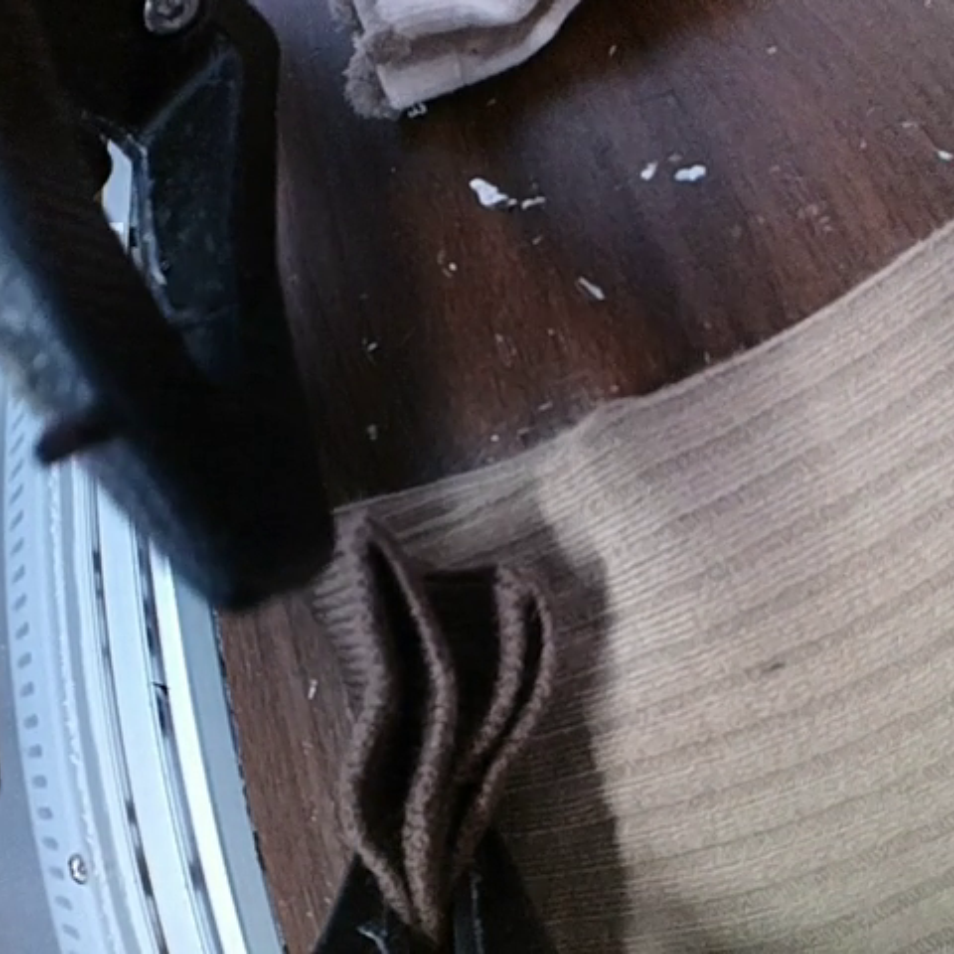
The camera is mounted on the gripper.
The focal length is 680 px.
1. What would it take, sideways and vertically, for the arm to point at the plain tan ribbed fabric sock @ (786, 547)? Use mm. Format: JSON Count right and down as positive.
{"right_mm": 43, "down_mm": -49}
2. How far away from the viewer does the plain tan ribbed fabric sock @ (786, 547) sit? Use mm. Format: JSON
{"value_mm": 75}
